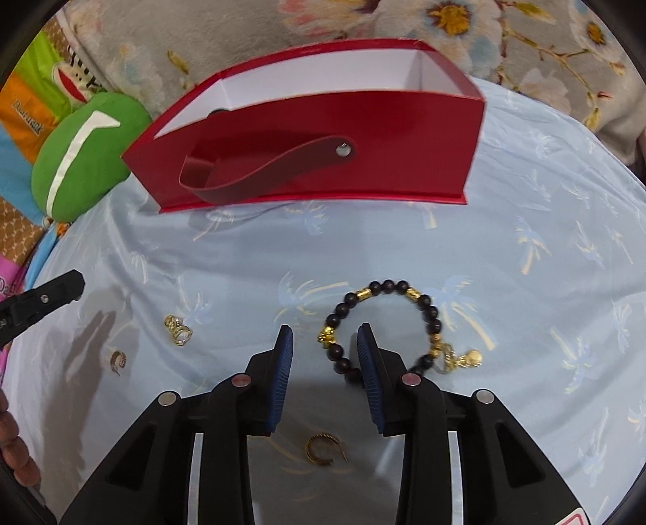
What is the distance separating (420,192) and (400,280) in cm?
8.3

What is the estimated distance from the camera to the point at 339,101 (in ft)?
0.413

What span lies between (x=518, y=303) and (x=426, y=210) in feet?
0.316

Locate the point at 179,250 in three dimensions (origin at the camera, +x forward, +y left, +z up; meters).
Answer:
(0.195, 0.128, 0.019)

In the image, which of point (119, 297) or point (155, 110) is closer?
point (119, 297)

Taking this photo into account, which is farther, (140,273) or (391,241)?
(140,273)

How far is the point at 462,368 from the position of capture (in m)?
0.109

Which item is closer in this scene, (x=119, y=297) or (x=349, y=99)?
(x=349, y=99)

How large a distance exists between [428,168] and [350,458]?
0.185 meters

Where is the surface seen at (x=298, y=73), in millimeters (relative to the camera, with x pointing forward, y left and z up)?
(289, 38, 299)

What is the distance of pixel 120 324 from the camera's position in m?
0.157

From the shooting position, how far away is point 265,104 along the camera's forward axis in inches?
5.21

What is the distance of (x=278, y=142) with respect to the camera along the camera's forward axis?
160mm

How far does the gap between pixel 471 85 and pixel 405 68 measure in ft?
0.694

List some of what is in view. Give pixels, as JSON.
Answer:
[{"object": "hoop earring", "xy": [117, 361]}, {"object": "twisted gold ring", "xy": [320, 448]}, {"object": "black-and-gold bead bracelet", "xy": [387, 323]}]

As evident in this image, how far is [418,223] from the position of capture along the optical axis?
0.555ft

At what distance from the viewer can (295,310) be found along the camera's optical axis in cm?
14.5

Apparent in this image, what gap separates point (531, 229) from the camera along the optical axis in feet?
0.496
